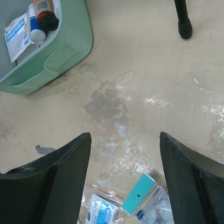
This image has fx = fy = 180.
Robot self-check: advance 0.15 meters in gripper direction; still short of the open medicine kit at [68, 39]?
Yep.

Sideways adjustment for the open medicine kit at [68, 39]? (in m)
left: 0.095

